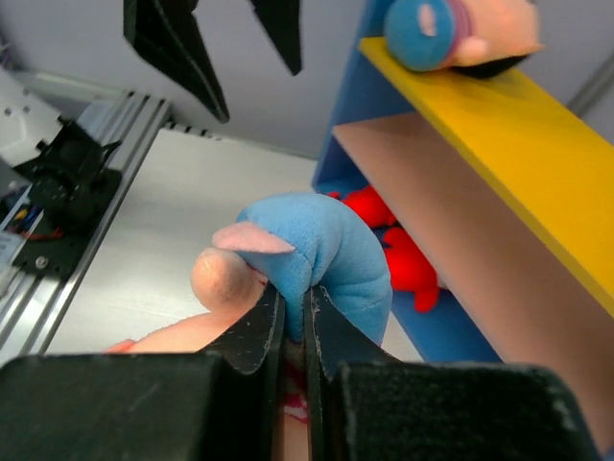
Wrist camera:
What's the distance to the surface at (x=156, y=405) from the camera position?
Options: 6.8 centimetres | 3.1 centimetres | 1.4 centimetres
3.1 centimetres
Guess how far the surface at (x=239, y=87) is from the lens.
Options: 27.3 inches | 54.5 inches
27.3 inches
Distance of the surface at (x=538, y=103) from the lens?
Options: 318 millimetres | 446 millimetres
446 millimetres
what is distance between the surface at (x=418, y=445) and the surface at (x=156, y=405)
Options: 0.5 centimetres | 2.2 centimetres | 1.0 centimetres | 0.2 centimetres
2.2 centimetres
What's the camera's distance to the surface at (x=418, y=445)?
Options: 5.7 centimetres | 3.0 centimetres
3.0 centimetres
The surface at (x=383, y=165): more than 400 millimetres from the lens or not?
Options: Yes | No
Yes
